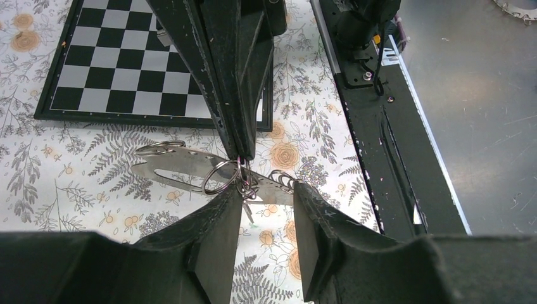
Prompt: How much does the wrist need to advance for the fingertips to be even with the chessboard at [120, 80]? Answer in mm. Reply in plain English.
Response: Around 247 millimeters forward.

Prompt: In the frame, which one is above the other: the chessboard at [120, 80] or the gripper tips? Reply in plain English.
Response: In the frame, the chessboard at [120, 80] is above the gripper tips.

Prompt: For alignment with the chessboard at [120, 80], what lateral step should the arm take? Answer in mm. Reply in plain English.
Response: My estimate is 212 millimeters left.

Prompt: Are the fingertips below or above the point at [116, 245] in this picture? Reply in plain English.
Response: The fingertips appear above the point at [116, 245] in the picture.

